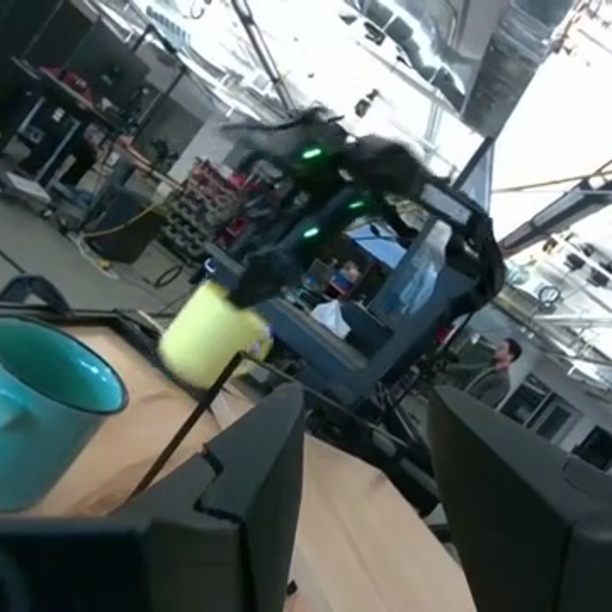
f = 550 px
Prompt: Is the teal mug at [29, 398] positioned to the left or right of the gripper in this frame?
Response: left

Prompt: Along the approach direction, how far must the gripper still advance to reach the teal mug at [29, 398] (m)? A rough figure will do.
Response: 0.19

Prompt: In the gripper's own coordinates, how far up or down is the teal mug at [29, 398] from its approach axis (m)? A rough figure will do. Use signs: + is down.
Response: 0.11

